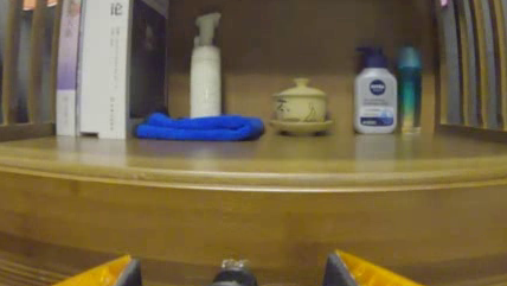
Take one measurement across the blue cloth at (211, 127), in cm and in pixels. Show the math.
Real size ≈ 14.7 cm
Edge pixels: (138, 125), (263, 129)
Size in pixels = √((263 − 138)² + (129 − 125)²) = 125 px
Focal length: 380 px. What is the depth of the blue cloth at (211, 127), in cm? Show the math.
Distance from the camera = focal length × real size ÷ size in pixels = 380 × 14.7 ÷ 125 = 44.7 cm
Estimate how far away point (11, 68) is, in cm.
36.9
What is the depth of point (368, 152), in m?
0.326
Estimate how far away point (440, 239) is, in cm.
19.4
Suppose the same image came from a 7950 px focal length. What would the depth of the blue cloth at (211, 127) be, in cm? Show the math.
Distance from the camera = focal length × real size ÷ size in pixels = 7950 × 14.7 ÷ 125 = 934.9 cm
